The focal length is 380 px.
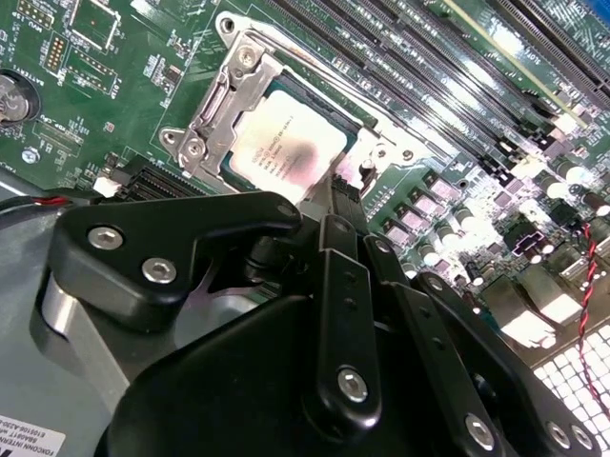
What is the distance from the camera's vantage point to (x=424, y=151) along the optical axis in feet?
0.563

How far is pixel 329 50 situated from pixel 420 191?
0.251ft

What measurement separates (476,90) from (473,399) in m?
0.129

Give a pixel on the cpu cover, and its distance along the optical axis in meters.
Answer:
(214,114), 0.161 meters

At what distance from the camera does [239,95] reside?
15.5cm

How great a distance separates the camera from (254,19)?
0.479ft

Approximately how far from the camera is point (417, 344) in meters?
0.081

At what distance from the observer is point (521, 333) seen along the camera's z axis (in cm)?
18.9

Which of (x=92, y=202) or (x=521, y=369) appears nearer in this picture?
(x=521, y=369)

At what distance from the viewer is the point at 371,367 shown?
0.070 metres

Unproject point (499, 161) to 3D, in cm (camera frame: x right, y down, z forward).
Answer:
(8.6, -2.9, 16.5)

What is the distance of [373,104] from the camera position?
0.525ft

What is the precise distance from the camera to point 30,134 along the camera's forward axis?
0.174m

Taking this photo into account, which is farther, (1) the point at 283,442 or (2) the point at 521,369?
(2) the point at 521,369

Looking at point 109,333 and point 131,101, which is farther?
point 131,101

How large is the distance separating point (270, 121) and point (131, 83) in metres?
0.063

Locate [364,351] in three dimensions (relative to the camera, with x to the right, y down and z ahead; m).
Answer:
(0.012, 0.024, 0.072)

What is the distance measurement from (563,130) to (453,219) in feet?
0.198
